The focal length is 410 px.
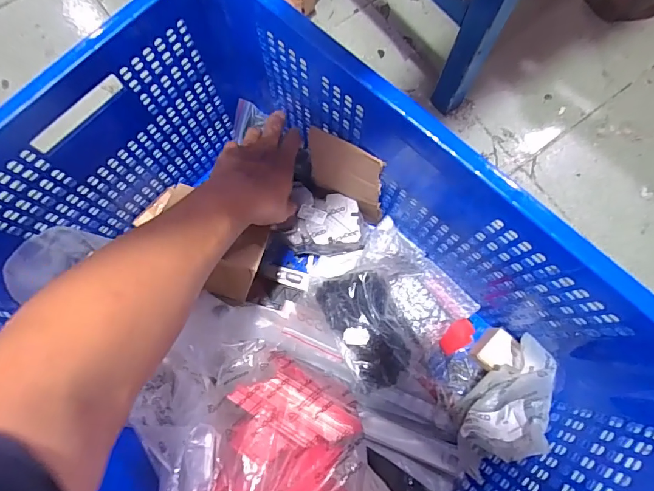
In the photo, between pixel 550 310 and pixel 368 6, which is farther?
pixel 368 6

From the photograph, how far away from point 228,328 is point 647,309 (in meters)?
0.41

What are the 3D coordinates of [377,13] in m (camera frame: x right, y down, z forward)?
(0.092, -0.427, 0.754)

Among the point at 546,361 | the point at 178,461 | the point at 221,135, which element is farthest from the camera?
the point at 221,135

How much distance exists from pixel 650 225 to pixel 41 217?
864 mm

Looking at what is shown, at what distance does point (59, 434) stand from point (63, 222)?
36.5cm

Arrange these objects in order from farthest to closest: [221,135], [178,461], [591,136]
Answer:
[591,136] > [221,135] > [178,461]

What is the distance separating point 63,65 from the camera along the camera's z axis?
0.36m

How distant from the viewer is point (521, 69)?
0.72m

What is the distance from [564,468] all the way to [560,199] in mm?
426

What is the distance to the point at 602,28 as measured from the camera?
0.76 meters

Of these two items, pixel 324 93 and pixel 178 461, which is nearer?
pixel 178 461

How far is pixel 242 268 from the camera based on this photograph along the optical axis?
49.3 cm

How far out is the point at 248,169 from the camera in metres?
0.45

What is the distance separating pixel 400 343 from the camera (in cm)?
51.7

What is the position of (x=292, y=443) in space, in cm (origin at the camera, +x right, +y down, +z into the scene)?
(-3.2, 17.9, 37.1)

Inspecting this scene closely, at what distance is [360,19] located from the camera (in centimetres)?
74.9

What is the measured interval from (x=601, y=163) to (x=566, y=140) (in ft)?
0.22

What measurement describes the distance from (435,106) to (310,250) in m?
0.34

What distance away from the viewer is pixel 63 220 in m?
0.49

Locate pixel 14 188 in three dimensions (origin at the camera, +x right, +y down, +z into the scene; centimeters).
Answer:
(-30.9, -5.7, 40.3)

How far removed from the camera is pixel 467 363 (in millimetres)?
587

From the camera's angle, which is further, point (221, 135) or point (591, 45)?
point (591, 45)
